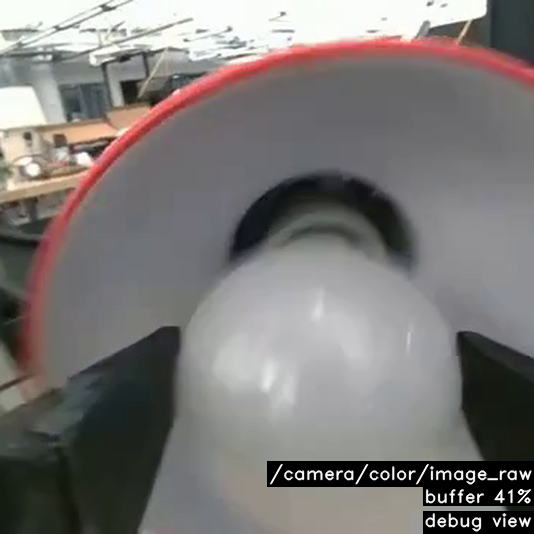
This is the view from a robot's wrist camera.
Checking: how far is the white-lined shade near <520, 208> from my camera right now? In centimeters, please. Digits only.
11.4
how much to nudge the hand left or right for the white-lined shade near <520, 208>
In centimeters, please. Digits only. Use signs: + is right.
4.8
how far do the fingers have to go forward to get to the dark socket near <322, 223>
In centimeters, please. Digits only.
2.6
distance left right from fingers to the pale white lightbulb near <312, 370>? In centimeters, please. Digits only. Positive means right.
-0.3
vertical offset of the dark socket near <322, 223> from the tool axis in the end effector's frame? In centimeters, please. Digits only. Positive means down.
-2.3
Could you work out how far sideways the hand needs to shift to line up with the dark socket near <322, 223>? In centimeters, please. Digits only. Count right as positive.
0.2
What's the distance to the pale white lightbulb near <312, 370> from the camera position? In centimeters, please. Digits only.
8.9
